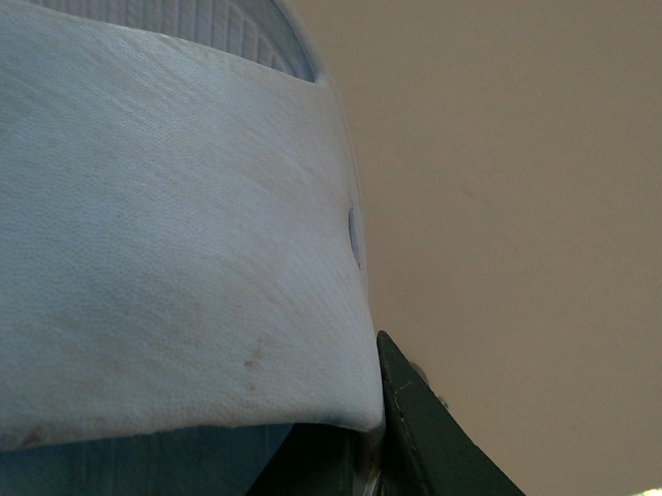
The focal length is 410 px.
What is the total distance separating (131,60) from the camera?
0.216 feet

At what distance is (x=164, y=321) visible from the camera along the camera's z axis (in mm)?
58

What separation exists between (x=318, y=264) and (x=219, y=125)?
0.093 ft

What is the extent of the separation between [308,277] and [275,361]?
0.049 ft

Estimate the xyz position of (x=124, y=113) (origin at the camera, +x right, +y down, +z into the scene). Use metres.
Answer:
(-0.032, -0.022, 0.063)

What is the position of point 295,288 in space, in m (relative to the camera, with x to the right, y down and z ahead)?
(-0.006, 0.006, 0.067)

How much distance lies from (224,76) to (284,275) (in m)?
0.037

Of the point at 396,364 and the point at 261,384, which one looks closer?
the point at 261,384

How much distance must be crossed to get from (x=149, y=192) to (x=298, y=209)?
24 mm

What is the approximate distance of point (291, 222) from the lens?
70 mm

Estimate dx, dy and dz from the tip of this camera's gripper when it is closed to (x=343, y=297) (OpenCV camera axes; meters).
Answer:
(-0.006, -0.014, -0.024)

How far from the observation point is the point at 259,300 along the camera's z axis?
63 millimetres

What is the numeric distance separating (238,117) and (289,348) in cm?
4.0

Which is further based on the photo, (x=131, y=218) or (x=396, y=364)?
(x=396, y=364)

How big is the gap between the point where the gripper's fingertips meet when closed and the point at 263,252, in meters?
0.046

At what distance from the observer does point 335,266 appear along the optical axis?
0.076 meters

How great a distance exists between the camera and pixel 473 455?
6.4 centimetres

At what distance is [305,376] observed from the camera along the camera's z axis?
65 millimetres

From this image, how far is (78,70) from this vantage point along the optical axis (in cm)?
6.4

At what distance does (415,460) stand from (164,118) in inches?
2.60

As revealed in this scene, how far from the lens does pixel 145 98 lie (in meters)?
0.065

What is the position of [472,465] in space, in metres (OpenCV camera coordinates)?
(0.021, 0.032, 0.062)
